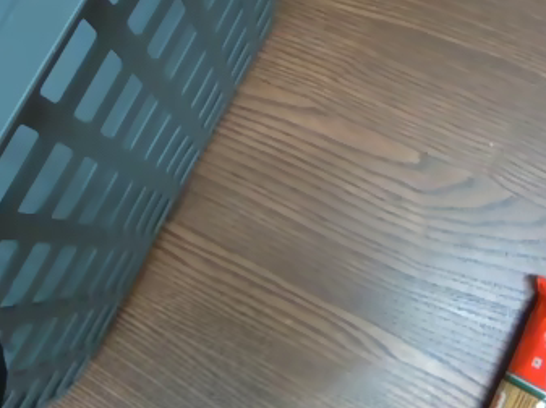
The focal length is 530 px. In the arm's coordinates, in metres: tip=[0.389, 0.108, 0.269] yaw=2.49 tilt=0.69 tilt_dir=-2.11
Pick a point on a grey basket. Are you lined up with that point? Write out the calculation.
Grey basket: pixel (10, 36)
Where the gripper would land if lowered straight down: (310, 310)
Error right in the image ≈ -0.072 m
Error up in the image ≈ 0.076 m
Image right, in the arm's axes = (cos(yaw), sin(yaw)) = (cos(2.49), sin(2.49)) = (-0.795, 0.606)
Image up, in the arm's axes = (-sin(yaw), cos(yaw)) = (-0.606, -0.795)
Move = error right × image right + error up × image up = -0.072 × (-0.795, 0.606) + 0.076 × (-0.606, -0.795) = (0.011, -0.104) m
New position = tip + move = (0.389, 0.108) + (0.011, -0.104) = (0.400, 0.004) m
Length of the move = √(0.011² + (-0.104)²) = 0.105 m
Lined up (within 0.02 m)? 0.105 ≥ 0.02, so no
